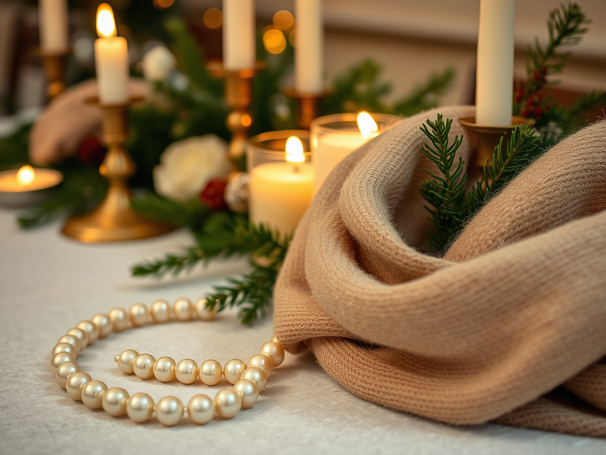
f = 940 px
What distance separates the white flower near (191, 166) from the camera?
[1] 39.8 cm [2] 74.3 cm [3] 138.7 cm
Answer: [2] 74.3 cm
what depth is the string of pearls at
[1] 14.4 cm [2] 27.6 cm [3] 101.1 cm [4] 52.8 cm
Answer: [4] 52.8 cm
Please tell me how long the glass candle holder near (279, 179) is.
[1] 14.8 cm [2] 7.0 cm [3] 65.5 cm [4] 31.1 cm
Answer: [2] 7.0 cm
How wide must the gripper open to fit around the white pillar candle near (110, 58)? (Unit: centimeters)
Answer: 2.6 cm
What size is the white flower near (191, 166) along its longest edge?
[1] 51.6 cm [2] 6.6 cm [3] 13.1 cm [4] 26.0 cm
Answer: [2] 6.6 cm
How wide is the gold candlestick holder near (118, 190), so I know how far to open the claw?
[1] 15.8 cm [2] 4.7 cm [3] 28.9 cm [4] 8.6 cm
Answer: [4] 8.6 cm
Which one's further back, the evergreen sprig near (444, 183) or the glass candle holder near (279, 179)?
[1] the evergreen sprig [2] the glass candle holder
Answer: [2] the glass candle holder
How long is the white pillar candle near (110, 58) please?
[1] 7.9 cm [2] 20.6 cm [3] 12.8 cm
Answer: [1] 7.9 cm
